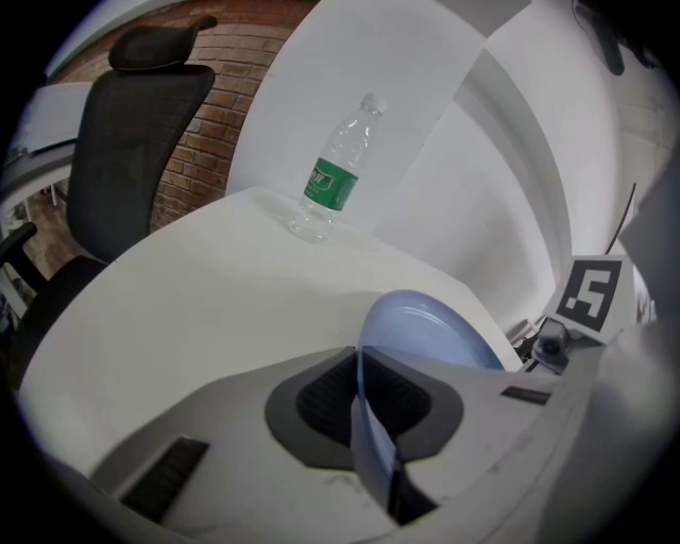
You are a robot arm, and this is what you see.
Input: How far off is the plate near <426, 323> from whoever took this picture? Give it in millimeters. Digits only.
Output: 199
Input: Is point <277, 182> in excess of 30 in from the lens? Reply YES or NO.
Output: NO.
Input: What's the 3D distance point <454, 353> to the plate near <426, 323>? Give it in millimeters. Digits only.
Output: 60
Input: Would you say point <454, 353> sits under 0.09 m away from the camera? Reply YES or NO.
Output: NO.
